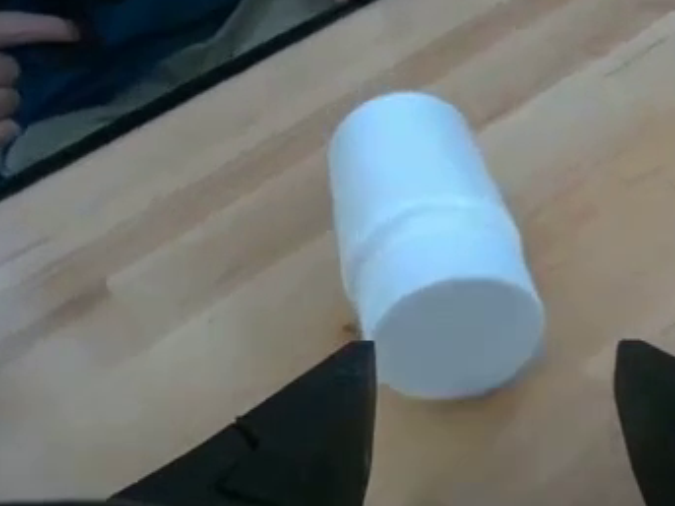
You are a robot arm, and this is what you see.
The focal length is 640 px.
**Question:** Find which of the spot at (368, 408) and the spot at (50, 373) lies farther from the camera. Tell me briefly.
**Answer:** The spot at (50, 373) is farther.

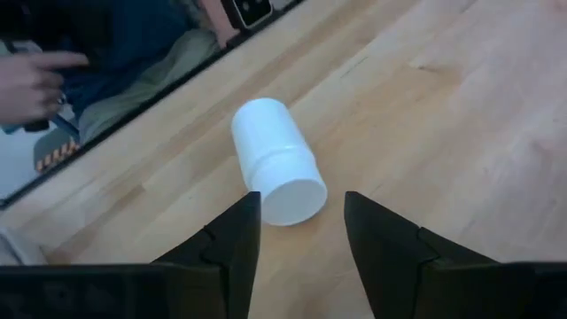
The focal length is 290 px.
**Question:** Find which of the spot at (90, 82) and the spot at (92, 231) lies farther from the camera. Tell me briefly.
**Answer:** The spot at (90, 82) is farther.

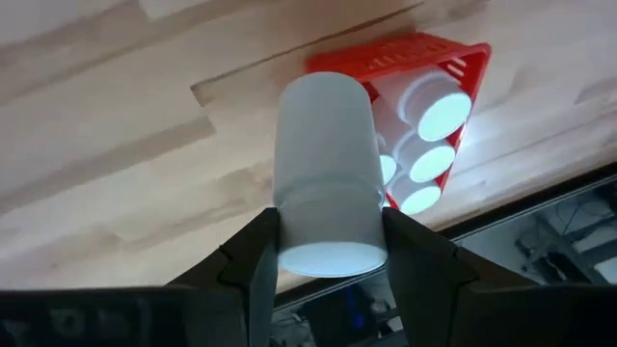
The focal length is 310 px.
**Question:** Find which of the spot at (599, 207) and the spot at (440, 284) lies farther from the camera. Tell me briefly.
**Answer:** The spot at (599, 207) is farther.

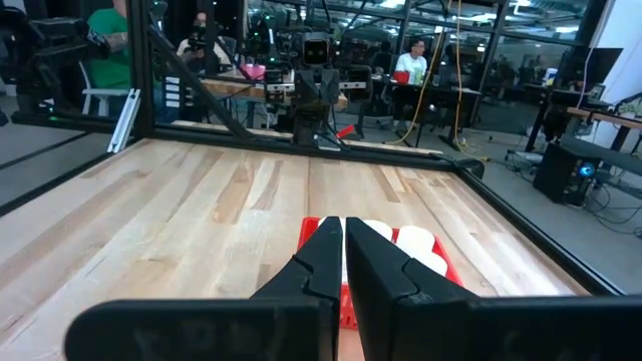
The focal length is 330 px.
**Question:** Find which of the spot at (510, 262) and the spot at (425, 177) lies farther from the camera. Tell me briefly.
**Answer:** The spot at (425, 177) is farther.

